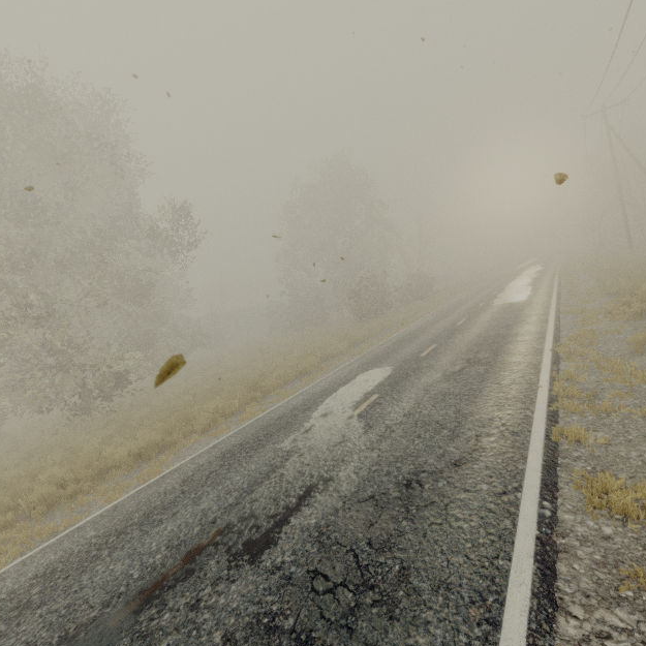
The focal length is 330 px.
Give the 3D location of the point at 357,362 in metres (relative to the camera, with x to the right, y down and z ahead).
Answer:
(1.40, 1.62, 13.70)

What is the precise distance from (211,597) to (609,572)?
3.87m

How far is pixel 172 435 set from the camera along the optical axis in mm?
9971

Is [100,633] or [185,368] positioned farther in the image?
[185,368]

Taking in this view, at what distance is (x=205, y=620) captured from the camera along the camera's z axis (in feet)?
10.9

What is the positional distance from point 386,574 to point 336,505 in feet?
4.25

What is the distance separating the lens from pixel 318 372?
14001 mm

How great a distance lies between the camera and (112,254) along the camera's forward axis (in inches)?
621

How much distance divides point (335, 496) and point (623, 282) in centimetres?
1617

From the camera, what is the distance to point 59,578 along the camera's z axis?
4.66m

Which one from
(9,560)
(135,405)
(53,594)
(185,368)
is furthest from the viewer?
(185,368)

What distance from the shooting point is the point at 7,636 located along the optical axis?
382cm

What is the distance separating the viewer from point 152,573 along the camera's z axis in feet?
13.8

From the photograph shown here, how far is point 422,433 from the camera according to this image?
5.99m

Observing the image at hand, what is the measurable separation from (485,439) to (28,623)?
6464 millimetres

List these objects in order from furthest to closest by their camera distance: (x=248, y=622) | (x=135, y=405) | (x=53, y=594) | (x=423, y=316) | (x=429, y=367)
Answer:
1. (x=423, y=316)
2. (x=135, y=405)
3. (x=429, y=367)
4. (x=53, y=594)
5. (x=248, y=622)

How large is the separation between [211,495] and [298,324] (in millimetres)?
32545

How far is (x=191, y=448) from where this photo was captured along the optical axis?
30.7 feet

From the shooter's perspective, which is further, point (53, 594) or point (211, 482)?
point (211, 482)

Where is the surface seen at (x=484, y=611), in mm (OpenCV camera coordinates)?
(1349, 2416, 2798)

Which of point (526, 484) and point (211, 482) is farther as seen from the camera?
point (211, 482)
